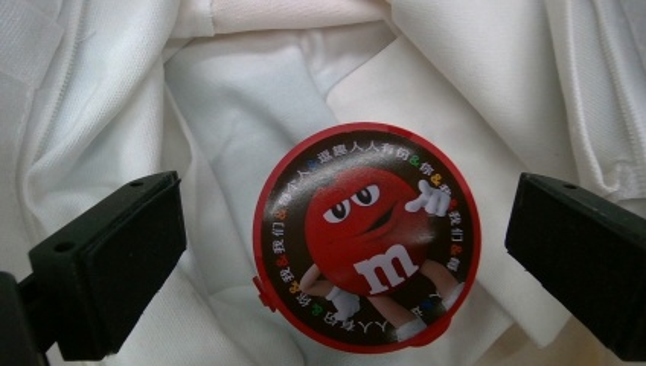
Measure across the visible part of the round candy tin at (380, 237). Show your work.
Actual span ≈ 6.3 cm
Edge pixels: (253, 237), (479, 237)
Apparent span = 479 - 253 = 226 px
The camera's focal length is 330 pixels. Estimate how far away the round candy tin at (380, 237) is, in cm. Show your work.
Depth = focal length * actual span / apparent span = 330 * 6.3 / 226 = 9.2 cm
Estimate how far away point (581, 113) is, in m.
0.115
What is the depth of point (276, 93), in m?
0.174
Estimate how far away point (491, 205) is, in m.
0.157
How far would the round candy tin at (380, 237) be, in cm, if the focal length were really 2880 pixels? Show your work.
Depth = focal length * actual span / apparent span = 2880 * 6.3 / 226 = 80.3 cm
